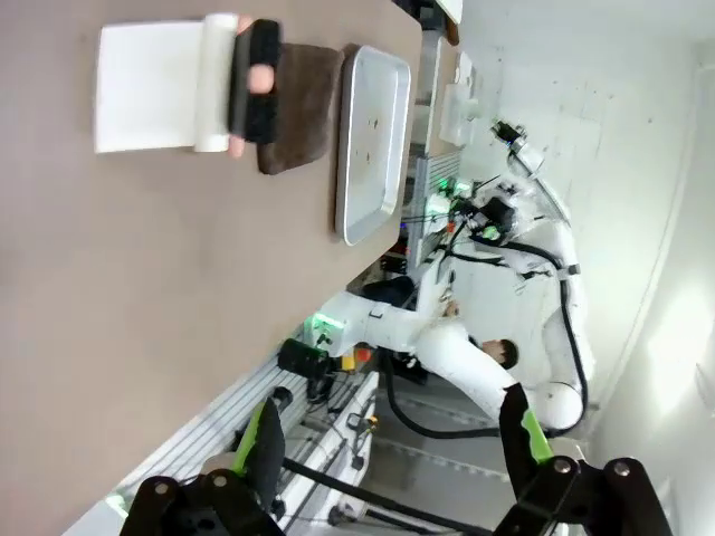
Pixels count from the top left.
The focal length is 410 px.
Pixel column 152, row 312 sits 37 cm from the camera.
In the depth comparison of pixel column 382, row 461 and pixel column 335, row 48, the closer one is pixel column 335, row 48.
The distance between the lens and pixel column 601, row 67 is 278 cm.
